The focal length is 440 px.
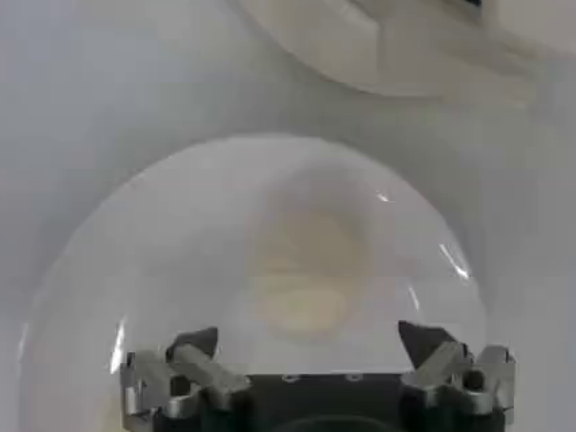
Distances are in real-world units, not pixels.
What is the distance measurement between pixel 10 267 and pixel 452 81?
26.4 centimetres

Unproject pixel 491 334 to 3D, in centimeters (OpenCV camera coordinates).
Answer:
(16.4, 9.5, 34.7)

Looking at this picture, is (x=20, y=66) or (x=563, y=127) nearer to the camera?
(x=20, y=66)

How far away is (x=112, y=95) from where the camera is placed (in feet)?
0.919

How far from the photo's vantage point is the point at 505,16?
0.435ft

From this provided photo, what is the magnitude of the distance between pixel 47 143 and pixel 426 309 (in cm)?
27.7

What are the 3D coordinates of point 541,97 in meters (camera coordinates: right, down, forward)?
(0.214, -0.099, 0.369)

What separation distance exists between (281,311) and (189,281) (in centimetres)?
6.5

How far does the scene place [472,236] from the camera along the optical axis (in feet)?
1.135

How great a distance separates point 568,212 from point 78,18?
1.316 ft

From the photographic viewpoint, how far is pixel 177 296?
11.01 inches

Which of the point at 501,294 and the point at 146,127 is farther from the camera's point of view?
the point at 501,294

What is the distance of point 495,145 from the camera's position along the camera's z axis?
1.165 ft

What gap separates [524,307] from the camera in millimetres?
357

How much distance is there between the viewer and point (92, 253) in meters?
0.255

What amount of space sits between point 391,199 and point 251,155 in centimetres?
10.2

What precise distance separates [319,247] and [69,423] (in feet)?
0.614

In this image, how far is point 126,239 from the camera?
0.860 feet

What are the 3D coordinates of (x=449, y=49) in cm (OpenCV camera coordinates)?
(6.9, -7.1, 18.8)

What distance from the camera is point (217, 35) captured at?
11.77 inches

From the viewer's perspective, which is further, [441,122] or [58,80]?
[441,122]
